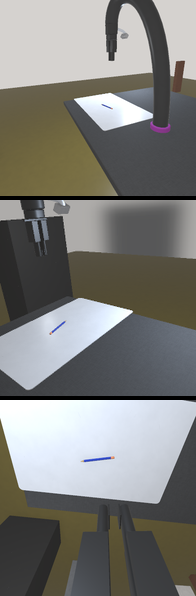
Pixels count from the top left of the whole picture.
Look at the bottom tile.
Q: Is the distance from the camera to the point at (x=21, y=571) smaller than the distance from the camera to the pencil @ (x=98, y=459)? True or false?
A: False
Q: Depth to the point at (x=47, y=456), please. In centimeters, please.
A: About 43.7 centimeters
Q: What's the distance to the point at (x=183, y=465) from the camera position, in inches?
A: About 16.8 inches
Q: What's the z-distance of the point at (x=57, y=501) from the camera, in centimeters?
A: About 53.4 centimeters
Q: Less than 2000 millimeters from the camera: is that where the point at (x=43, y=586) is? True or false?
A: True
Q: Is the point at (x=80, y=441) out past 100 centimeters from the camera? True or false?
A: False
